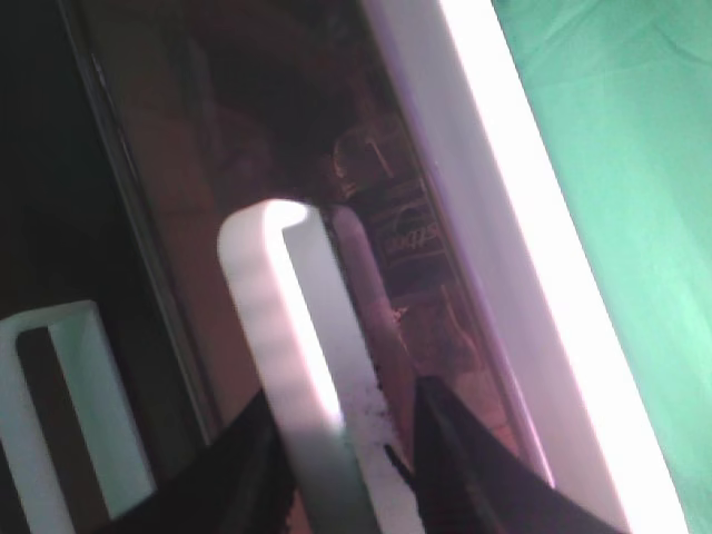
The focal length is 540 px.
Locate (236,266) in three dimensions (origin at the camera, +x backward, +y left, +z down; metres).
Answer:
(-0.089, 0.020, 0.003)

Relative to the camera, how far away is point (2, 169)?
0.588 feet

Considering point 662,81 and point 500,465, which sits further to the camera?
point 662,81

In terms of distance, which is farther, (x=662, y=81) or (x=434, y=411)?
(x=662, y=81)

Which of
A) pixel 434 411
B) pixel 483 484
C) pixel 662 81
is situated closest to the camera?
pixel 483 484

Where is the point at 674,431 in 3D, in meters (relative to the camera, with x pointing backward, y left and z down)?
(-0.303, -0.174, 0.102)

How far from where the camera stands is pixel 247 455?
0.081m

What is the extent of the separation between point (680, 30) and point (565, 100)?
2.36 inches

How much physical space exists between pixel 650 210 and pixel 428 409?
0.801 feet

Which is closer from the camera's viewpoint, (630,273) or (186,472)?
(186,472)

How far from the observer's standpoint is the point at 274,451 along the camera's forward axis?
0.283ft

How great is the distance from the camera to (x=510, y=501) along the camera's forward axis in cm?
7.1

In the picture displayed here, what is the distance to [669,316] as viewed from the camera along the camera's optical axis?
296 mm

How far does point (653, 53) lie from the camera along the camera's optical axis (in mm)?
278

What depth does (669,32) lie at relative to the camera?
0.273 meters

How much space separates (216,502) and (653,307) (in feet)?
0.949

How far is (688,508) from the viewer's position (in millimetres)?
308

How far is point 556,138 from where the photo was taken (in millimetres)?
302

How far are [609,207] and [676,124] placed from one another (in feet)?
0.170

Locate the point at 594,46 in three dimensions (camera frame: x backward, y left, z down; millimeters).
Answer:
(-288, -124, -105)

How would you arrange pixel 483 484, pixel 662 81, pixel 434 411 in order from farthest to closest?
1. pixel 662 81
2. pixel 434 411
3. pixel 483 484

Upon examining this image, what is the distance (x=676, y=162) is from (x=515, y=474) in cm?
26.0

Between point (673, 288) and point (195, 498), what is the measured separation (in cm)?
29.2
